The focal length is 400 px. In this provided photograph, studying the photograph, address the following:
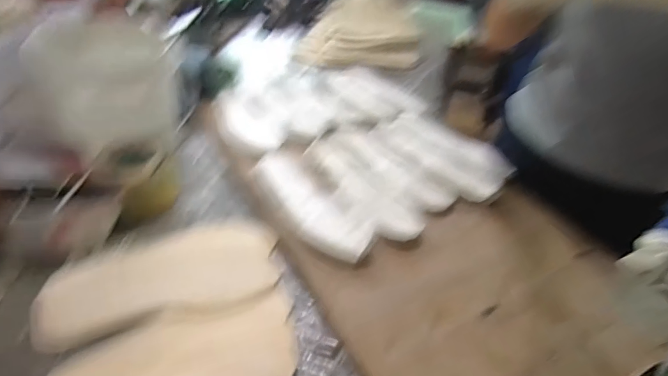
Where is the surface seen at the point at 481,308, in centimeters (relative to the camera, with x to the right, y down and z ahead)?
(19.9, 16.2, 54.3)

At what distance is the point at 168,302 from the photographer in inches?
19.92

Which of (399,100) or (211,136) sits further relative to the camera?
(399,100)

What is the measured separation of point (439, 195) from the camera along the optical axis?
26.76 inches

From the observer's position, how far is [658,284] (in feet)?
4.969

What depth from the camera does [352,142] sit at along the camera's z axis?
79.4 centimetres

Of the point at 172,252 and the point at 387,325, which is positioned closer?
the point at 387,325

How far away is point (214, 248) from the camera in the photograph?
576 mm

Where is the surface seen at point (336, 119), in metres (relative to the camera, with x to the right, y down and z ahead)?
(0.006, -0.145, 0.852)

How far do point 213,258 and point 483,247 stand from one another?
1.342 feet

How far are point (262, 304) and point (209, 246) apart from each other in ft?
0.409

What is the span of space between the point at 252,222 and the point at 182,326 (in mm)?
182

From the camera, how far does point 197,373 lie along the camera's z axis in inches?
17.41

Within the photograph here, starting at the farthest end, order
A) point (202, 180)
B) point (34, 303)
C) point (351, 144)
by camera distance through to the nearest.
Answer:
point (351, 144)
point (202, 180)
point (34, 303)

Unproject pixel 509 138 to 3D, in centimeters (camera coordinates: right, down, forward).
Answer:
(33.5, -9.5, 77.2)

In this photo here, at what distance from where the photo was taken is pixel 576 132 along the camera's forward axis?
0.635m

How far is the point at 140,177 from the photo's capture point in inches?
23.85

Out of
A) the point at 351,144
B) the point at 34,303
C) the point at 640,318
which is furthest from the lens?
the point at 351,144

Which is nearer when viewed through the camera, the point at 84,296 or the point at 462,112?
the point at 84,296

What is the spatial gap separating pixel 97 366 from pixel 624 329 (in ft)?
2.119

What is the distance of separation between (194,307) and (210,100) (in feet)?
1.746

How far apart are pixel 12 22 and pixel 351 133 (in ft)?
1.945

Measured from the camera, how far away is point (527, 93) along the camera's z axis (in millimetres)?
712
